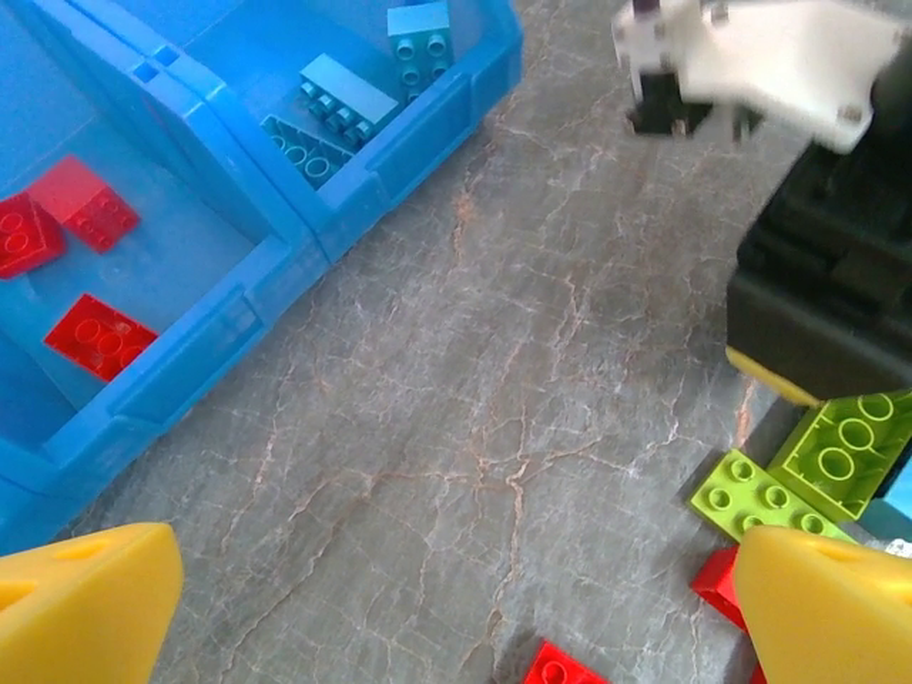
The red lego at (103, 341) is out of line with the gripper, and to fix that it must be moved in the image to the right.
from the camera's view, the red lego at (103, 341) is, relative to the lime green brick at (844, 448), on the left.
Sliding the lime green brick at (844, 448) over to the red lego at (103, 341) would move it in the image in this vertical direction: up.
